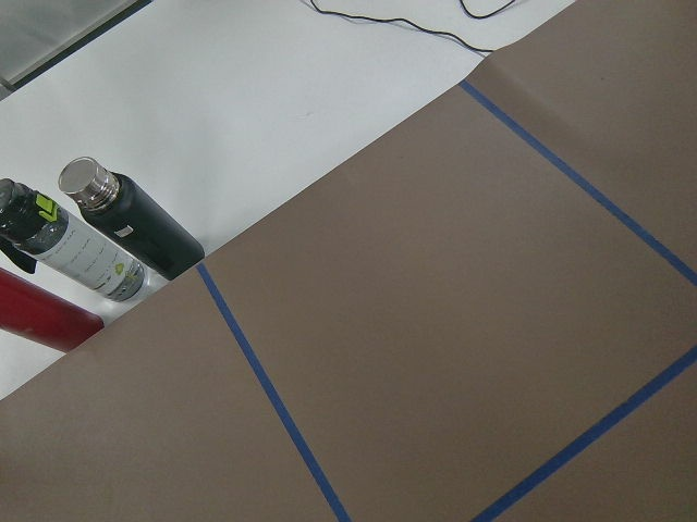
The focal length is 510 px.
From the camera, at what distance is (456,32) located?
0.826 metres

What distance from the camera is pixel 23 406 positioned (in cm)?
58.9

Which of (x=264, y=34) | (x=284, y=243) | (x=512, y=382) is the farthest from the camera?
(x=264, y=34)

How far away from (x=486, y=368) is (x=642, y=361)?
0.457 feet

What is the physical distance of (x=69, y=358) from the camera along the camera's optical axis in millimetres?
602

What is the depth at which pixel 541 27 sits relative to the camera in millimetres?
653

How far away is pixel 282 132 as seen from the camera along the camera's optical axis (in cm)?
81.5

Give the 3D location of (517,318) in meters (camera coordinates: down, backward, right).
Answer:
(0.054, -0.507, 0.169)

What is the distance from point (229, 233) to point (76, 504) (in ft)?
1.280

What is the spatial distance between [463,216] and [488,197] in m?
0.037

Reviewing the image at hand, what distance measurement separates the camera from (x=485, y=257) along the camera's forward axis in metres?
0.541

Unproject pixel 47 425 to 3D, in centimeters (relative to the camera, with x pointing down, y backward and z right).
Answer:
(18.4, -57.2, -34.2)

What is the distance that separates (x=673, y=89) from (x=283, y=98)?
0.556m

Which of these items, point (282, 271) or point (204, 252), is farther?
point (204, 252)

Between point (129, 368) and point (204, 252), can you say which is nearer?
point (129, 368)

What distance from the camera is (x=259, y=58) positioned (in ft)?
2.952

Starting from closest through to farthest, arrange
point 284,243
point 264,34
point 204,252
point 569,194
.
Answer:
1. point 569,194
2. point 284,243
3. point 204,252
4. point 264,34

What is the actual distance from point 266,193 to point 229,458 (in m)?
0.400

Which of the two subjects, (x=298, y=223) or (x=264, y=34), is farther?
(x=264, y=34)

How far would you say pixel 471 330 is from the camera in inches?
20.18

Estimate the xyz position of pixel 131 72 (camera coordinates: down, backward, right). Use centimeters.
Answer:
(-36.4, -95.9, -41.3)

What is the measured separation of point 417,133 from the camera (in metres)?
0.627

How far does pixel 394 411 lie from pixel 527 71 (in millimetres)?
444
